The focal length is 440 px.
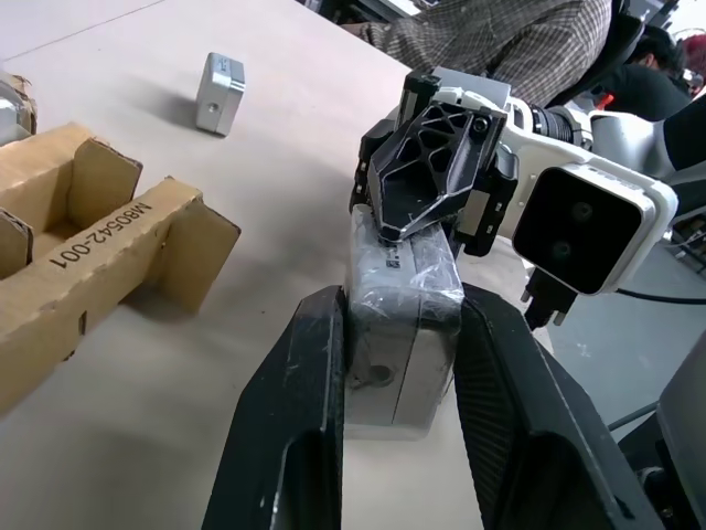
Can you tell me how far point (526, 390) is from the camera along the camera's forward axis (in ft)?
0.203

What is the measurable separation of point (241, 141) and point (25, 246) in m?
0.190

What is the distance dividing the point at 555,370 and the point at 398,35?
1.022 metres

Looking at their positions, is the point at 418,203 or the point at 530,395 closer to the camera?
the point at 530,395

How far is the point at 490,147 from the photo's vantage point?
0.141 m

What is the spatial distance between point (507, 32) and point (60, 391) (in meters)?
0.938

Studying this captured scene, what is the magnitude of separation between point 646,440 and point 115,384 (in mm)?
320

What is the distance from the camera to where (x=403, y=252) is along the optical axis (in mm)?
96

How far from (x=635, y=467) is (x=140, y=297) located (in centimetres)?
31.3

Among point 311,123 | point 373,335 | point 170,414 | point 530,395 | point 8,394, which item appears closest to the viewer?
point 530,395

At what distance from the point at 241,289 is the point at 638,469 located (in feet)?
0.898

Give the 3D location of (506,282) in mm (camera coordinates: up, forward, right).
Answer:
(-12, 342, 121)

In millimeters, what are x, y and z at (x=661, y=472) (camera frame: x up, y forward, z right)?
(-126, 265, 190)

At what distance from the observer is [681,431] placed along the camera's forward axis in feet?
0.864

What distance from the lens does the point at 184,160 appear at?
0.845 ft

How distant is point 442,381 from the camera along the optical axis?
93 mm

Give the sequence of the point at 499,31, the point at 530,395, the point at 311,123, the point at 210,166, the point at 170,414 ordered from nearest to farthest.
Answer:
the point at 530,395 → the point at 170,414 → the point at 210,166 → the point at 311,123 → the point at 499,31

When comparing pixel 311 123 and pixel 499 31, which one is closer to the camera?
pixel 311 123

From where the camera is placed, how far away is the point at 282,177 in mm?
292

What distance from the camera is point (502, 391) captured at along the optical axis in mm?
64

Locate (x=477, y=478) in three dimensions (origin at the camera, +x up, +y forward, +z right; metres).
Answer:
(-0.036, 0.074, 0.021)

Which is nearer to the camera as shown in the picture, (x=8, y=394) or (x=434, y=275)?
(x=434, y=275)

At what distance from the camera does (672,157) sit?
11.31 inches
